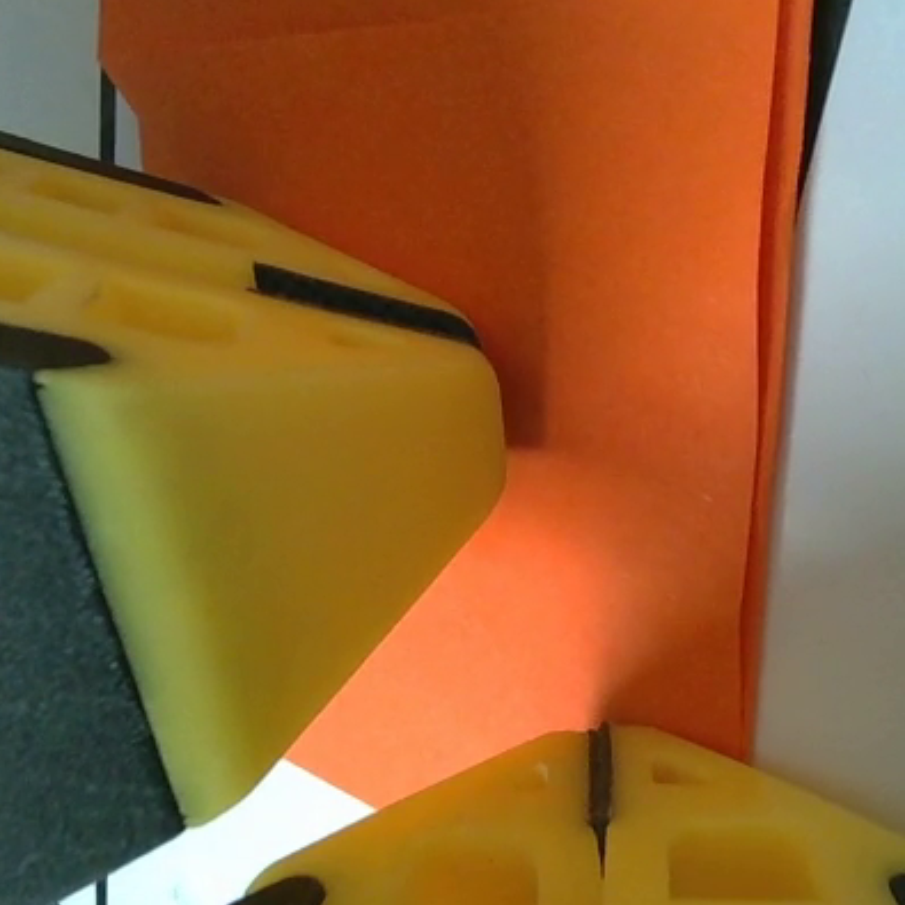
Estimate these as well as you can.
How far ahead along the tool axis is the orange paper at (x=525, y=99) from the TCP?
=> around 0.022 m
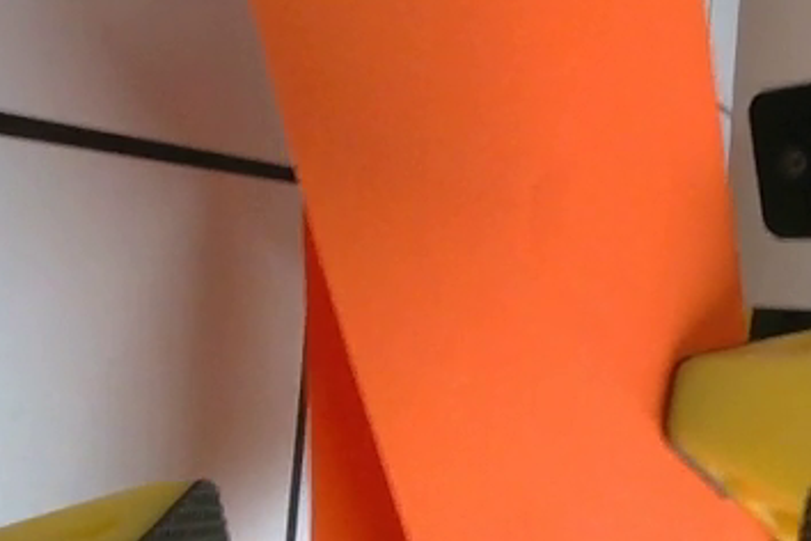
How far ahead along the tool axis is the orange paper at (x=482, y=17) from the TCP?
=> around 0.060 m
